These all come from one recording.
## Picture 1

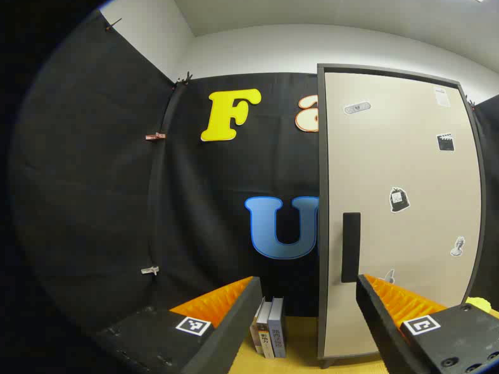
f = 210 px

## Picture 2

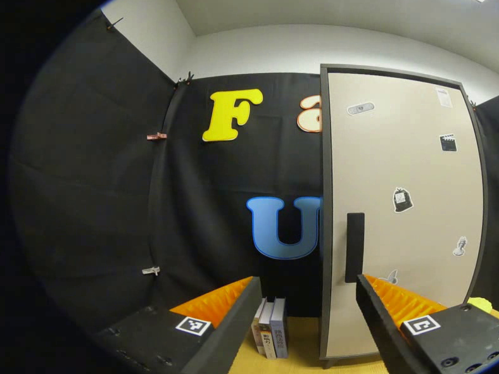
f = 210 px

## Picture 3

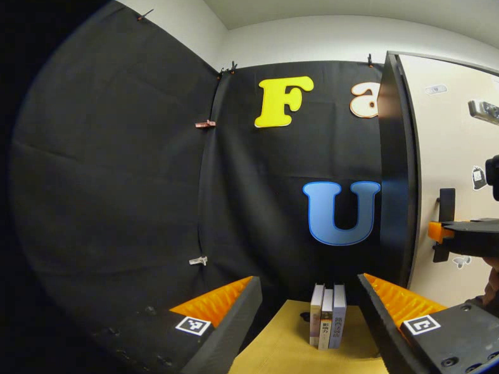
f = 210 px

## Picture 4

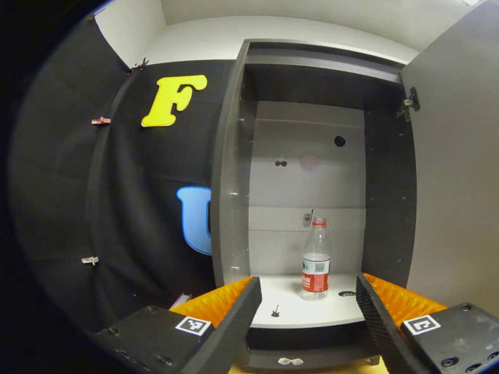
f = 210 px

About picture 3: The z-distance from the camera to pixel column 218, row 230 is 97.9 centimeters.
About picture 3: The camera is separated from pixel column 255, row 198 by 92.1 centimeters.
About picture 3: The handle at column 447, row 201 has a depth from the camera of 21.6 centimeters.
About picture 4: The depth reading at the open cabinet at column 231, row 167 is 36.3 centimeters.
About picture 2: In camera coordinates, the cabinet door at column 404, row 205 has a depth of 29.1 centimeters.
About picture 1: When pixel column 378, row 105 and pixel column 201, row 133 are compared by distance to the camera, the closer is pixel column 378, row 105.
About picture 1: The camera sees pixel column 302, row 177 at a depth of 82.8 centimeters.
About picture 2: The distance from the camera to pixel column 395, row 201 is 29.8 centimeters.
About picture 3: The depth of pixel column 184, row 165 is 90.2 centimeters.
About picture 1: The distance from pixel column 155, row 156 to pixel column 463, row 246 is 124.5 centimeters.
